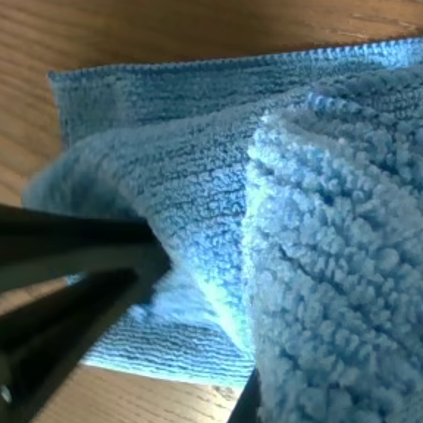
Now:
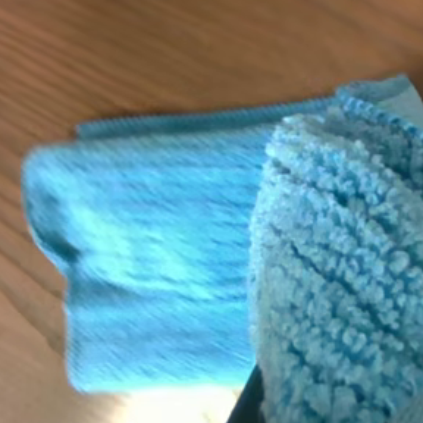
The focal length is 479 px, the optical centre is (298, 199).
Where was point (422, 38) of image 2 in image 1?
out of view
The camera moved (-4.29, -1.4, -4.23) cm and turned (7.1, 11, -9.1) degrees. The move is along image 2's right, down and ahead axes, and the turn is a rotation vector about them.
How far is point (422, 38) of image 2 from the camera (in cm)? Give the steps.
Match in image 1: out of view, so can't triangulate
Estimated depth: about 20.3 cm
